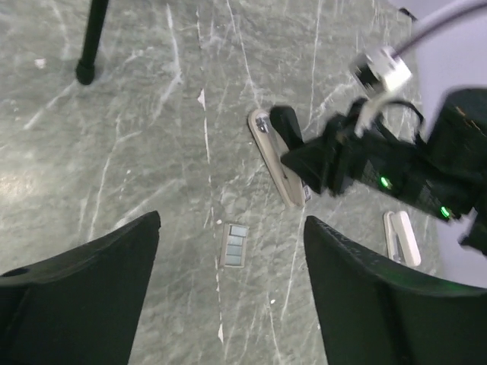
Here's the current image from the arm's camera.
The left/right displacement of the black tripod stand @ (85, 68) relative to the tool tip is 15.2 centimeters to the left.
Measured along the approach axis, the fingertips are short of the black tripod stand by 19.2 centimeters.
